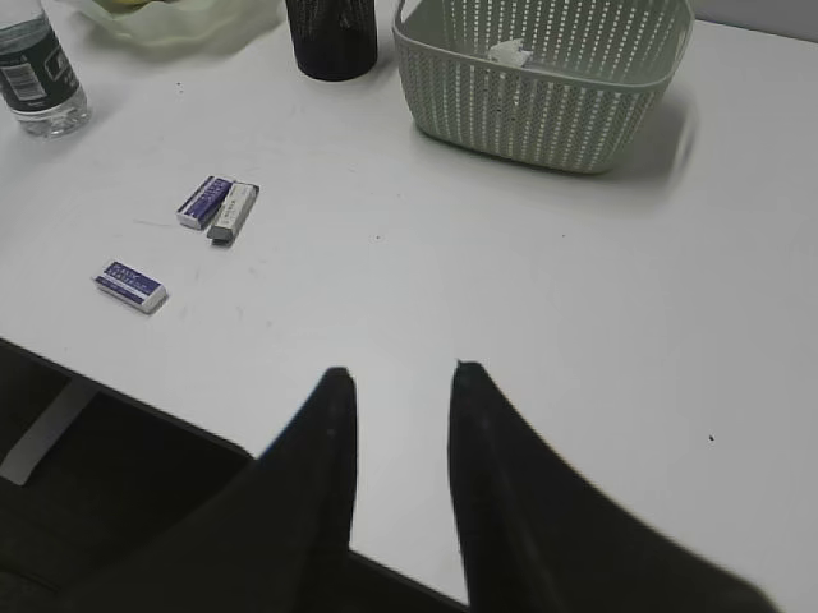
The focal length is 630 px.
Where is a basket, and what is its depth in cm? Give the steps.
Position in the image: (569, 111)
Edge pixels: (403, 86), (666, 86)
Size in pixels = 666 − 403 = 263 px
Real size ≈ 18.7 cm
Depth = focal length × real size ÷ size in pixels = 630 × 18.7 ÷ 263 = 44.8 cm
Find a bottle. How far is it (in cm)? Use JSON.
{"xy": [44, 95], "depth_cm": 49.3}
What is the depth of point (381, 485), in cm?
33.7
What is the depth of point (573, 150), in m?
0.46
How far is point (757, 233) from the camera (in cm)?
44.1
